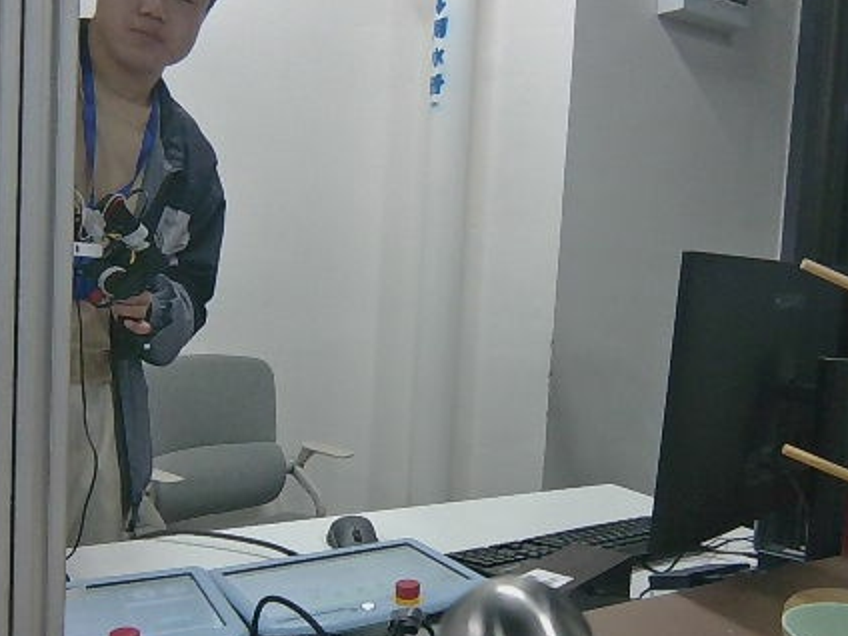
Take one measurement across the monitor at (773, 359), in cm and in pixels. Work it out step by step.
True size ≈ 31.9 cm
Edges: (754, 524), (785, 262)
Apparent size = √((785 − 754)² + (524 − 262)²) = 264 px
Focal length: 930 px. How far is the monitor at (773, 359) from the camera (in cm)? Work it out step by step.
Depth = focal length × true size / apparent size = 930 × 31.9 / 264 = 112.4 cm
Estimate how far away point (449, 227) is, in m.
2.681
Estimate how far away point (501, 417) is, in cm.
262.3
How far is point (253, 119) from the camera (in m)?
2.649
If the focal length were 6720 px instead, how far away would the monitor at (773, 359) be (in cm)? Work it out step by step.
Depth = focal length × true size / apparent size = 6720 × 31.9 / 264 = 812.0 cm
